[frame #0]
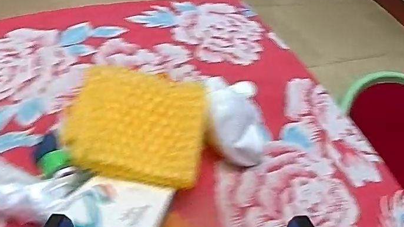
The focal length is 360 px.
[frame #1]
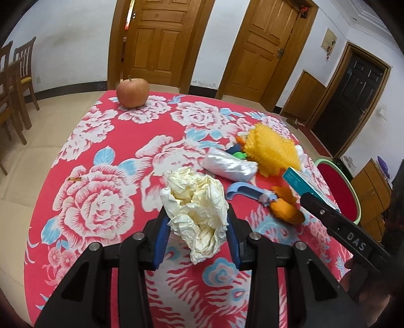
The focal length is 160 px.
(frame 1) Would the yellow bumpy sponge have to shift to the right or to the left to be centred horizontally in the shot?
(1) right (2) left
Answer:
2
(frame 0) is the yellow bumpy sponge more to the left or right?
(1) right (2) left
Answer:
2
